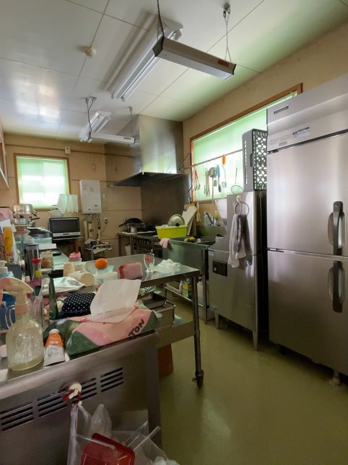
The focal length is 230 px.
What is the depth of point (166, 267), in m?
1.645
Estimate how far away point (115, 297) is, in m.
0.835
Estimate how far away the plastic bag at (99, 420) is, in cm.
73.0
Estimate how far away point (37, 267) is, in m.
1.303
